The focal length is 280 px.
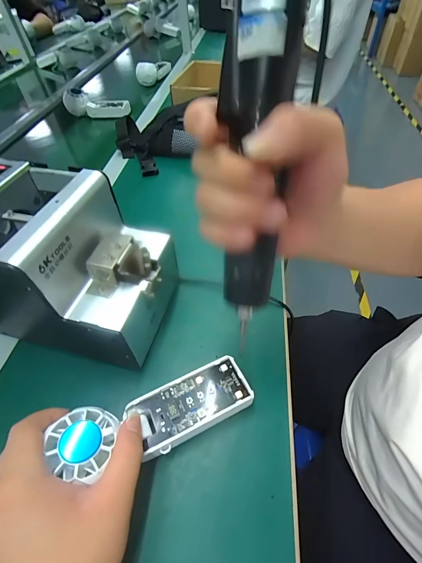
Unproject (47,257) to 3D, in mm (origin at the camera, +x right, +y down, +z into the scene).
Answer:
(-124, -18, 215)

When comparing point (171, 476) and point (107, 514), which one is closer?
point (107, 514)

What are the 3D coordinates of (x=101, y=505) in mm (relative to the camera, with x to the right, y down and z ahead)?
(-68, 139, 176)

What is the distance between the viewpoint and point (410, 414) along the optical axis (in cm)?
27.3

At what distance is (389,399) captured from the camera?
0.990 ft

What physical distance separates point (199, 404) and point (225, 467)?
0.178 feet

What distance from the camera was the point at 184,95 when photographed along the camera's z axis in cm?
64.7

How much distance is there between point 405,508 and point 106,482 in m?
0.290

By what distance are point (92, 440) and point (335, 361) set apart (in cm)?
43.5

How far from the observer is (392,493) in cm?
29.3

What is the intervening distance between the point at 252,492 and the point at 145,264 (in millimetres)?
213

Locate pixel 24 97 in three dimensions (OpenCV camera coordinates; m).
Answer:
(-0.862, -0.847, 1.313)

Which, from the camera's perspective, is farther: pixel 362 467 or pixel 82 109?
pixel 82 109

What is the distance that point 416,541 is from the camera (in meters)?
0.280

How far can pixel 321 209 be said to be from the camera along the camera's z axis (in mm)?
184

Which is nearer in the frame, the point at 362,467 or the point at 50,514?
the point at 50,514

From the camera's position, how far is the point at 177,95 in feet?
2.145

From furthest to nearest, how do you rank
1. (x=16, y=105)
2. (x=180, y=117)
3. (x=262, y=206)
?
(x=16, y=105) > (x=180, y=117) > (x=262, y=206)

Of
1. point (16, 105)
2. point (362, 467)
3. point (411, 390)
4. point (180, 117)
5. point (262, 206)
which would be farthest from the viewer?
point (16, 105)

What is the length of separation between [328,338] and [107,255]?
0.446 metres

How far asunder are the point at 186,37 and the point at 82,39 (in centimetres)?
58.0

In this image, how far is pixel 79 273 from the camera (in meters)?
0.267

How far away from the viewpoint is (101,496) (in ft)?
0.592
